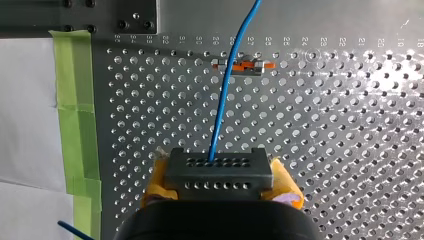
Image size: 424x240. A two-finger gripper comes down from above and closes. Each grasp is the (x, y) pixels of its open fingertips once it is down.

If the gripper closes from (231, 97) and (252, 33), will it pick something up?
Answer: Yes

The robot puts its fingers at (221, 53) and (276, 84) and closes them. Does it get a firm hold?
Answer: Yes

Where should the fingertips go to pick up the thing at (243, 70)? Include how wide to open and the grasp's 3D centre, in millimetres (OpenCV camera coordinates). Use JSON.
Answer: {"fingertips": [[250, 90], [252, 45]], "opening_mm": 33, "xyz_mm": [28, -44, 221]}

